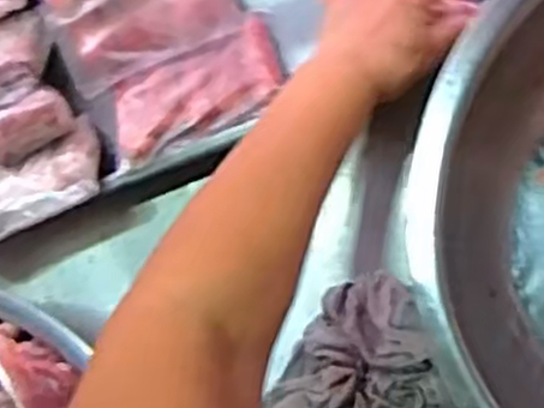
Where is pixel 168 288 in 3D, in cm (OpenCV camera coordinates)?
(-4.7, 4.1, 43.5)

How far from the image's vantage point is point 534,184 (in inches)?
25.80

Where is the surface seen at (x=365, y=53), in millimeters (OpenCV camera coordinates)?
(62, -97, 572)

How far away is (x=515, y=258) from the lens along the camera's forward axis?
65.0cm

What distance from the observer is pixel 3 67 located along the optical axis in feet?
2.380

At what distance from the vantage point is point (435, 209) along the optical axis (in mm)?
562

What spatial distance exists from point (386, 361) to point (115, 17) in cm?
33.1

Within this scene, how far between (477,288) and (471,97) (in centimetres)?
14.1

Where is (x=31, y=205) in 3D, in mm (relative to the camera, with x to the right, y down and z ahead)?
(-170, 2, 681)

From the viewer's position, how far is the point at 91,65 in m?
0.712

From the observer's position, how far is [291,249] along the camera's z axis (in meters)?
0.488

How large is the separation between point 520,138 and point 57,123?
13.84 inches

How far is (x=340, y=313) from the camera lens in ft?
2.173

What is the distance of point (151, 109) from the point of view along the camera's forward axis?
706 mm

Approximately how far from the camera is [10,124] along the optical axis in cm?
71.0
